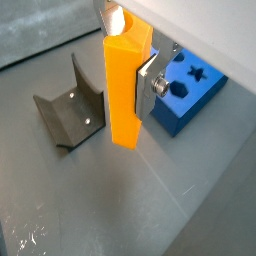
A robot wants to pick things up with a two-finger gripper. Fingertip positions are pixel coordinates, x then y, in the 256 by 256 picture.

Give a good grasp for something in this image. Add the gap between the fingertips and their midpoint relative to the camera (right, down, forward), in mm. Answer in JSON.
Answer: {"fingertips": [[73, 84], [86, 71]], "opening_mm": 43, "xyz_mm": [-102, -86, 354]}

